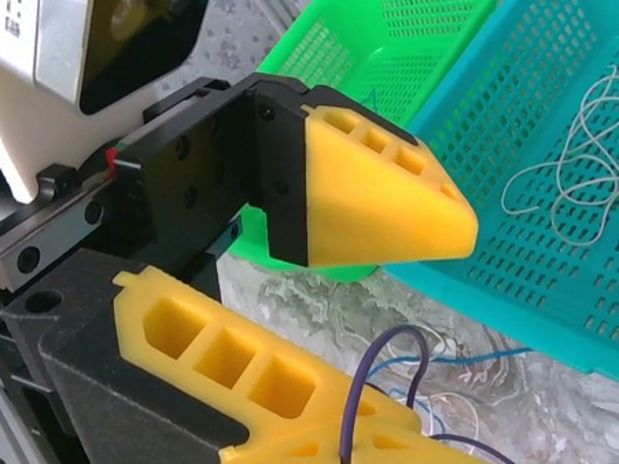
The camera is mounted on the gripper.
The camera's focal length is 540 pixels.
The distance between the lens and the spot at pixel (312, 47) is 64 centimetres.
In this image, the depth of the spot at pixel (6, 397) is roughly 73 centimetres.
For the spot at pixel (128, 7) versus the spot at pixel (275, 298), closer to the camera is the spot at pixel (128, 7).
